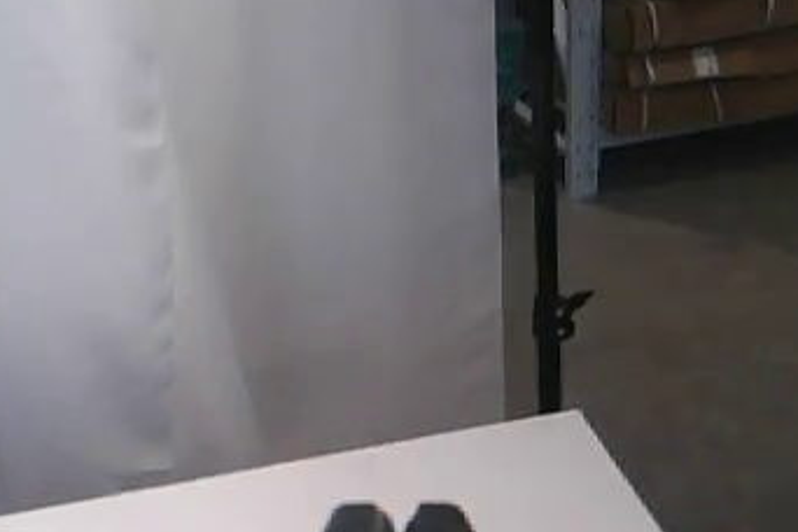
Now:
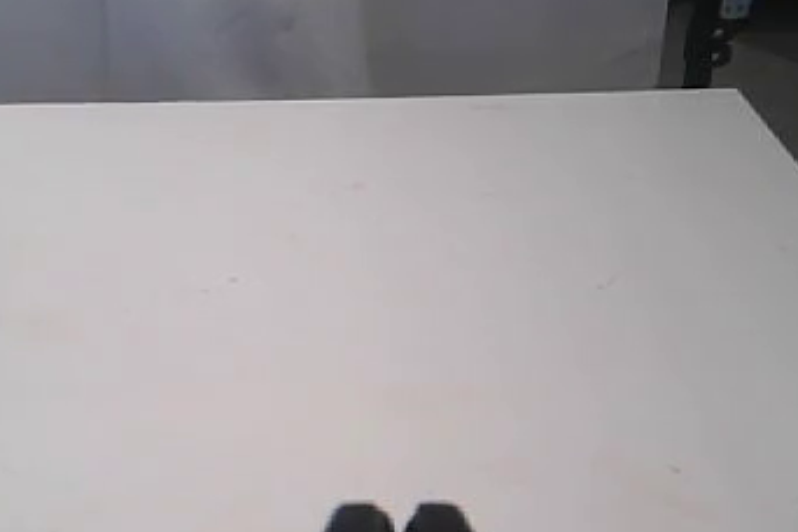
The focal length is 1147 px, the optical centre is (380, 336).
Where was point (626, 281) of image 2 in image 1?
out of view
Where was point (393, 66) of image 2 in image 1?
[270, 387]
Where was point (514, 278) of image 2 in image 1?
out of view
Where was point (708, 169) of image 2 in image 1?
[563, 515]
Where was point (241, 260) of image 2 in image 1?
out of view
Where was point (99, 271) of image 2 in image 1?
out of view
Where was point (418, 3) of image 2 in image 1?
[285, 330]
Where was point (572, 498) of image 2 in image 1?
out of view
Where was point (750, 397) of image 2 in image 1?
out of view
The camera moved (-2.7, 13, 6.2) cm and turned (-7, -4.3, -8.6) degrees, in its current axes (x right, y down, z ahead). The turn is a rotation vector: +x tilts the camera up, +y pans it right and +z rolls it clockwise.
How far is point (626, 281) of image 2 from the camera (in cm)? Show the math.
Match in image 1: out of view, so can't triangulate
Depth by eye: about 51.8 cm
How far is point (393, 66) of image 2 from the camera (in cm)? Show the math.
Match in image 1: (270, 387)
Lens distortion: small
Corrected for the turn = (270, 387) rotated by (7, 4.3, 8.6) degrees = (360, 237)
Shift in y = 237 - 66 = 171 px
Pixels from centre = 237 - 336 = -99 px
Depth = (focal length * move down - pixels from centre * move ahead) / shift = (1147 * 13 - (-99) * 6.2) / 171 = (14911 - (-613.8)) / 171 = 15524.8 / 171 = 90.8 cm
